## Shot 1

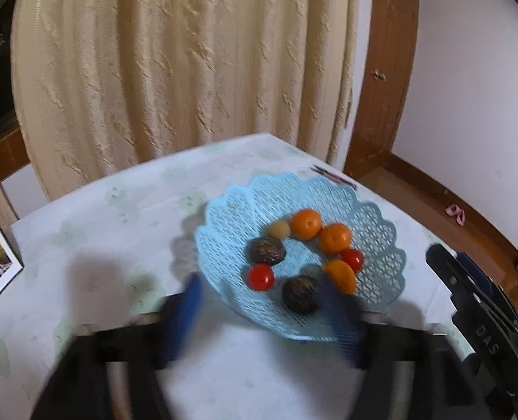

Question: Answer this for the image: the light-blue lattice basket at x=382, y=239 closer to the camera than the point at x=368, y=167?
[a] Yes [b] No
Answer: a

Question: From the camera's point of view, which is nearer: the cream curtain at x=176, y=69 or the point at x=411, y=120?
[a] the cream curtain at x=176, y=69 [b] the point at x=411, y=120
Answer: a

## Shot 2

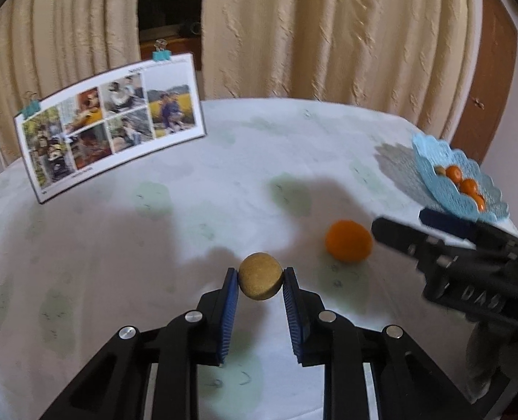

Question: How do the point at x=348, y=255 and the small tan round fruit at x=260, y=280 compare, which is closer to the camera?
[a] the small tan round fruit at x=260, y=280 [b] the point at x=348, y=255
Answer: a

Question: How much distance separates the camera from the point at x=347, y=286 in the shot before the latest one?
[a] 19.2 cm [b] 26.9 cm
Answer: a

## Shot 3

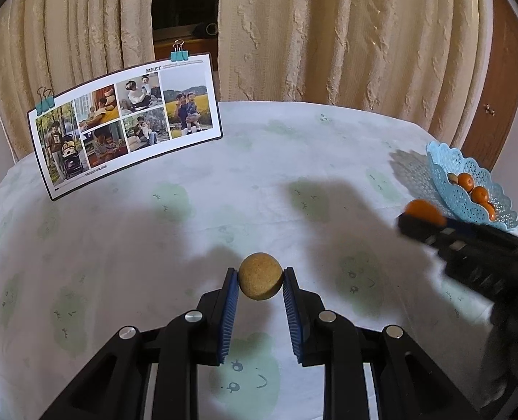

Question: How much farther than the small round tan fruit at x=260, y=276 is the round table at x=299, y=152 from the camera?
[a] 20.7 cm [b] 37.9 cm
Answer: a

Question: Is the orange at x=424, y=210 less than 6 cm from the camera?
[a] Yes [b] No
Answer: b

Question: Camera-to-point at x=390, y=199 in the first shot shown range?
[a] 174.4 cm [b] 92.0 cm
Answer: a

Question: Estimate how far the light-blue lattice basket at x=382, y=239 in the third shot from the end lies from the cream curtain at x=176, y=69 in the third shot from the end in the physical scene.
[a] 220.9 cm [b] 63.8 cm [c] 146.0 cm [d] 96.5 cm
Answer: b

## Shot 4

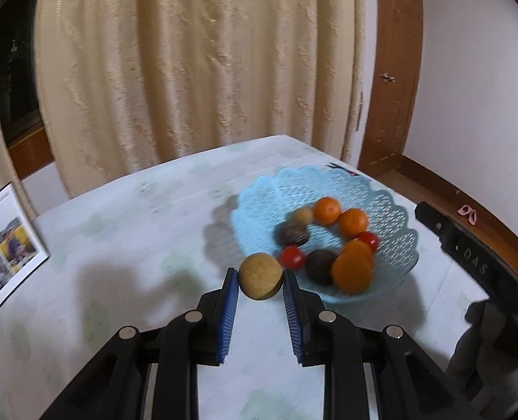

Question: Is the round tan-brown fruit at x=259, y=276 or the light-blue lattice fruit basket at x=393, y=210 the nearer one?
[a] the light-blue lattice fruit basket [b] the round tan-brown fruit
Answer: b

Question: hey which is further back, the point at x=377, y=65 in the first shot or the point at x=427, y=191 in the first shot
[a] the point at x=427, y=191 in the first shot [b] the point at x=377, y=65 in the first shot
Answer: a

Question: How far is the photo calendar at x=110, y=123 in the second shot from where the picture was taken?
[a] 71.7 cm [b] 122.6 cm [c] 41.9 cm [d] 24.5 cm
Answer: d

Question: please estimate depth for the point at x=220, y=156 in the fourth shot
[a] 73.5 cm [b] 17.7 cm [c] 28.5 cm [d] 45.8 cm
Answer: d

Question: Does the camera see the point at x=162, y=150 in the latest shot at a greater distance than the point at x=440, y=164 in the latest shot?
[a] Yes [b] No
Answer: b

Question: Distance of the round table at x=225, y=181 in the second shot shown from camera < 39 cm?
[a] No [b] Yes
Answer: b

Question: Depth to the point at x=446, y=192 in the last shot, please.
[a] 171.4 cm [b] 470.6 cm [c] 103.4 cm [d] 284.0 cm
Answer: a

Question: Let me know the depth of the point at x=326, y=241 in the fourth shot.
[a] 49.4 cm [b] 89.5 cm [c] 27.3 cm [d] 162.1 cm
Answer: c

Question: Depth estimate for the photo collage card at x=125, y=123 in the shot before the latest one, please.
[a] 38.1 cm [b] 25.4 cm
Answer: b

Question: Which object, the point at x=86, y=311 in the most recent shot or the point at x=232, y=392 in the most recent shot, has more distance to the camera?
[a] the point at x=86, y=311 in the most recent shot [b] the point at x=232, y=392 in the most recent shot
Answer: a

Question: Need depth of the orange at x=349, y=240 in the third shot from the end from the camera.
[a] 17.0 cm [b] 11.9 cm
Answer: a

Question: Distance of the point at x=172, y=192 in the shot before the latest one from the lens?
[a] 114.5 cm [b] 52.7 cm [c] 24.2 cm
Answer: c

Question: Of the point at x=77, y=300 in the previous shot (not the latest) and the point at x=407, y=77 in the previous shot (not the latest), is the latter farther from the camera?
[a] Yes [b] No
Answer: a

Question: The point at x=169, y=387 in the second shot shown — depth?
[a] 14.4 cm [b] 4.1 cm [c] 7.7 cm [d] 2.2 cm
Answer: b

